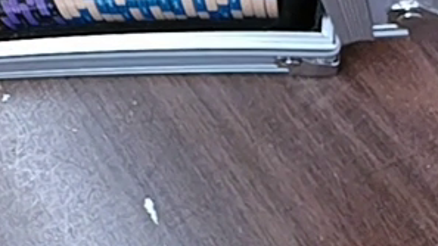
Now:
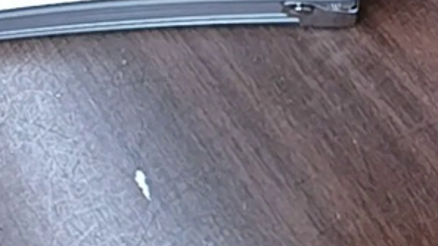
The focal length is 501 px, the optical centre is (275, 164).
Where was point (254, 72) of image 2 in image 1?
[249, 115]
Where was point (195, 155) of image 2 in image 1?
[197, 185]
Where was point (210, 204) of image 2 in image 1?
[210, 227]
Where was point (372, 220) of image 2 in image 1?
[350, 241]
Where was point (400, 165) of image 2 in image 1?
[374, 195]
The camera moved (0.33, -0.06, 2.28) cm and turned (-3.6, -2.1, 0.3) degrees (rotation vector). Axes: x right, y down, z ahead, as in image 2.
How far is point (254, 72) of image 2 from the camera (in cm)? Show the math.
In image 1: (249, 115)
Lens distortion: small
Without the rotation = (249, 115) rotated by (3.6, 2.1, -0.3) degrees = (267, 83)
Shift in x = 267 - 254 = 13 px
Pixels from centre = 267 - 275 = -8 px
Depth = (focal length * move right - pixels from centre * move ahead) / shift = (501 * 0.33 - (-8) * 2.28) / 13 = (165.33 - (-18.24)) / 13 = 183.57 / 13 = 14.1 cm
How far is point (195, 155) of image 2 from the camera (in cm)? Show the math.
In image 1: (197, 185)
Lens distortion: small
Without the rotation = (197, 185) rotated by (3.6, 2.1, -0.3) degrees = (216, 154)
Shift in x = 216 - 195 = 21 px
Pixels from centre = 216 - 275 = -59 px
Depth = (focal length * move right - pixels from centre * move ahead) / shift = (501 * 0.33 - (-59) * 2.28) / 21 = (165.33 - (-134.52)) / 21 = 299.85 / 21 = 14.3 cm
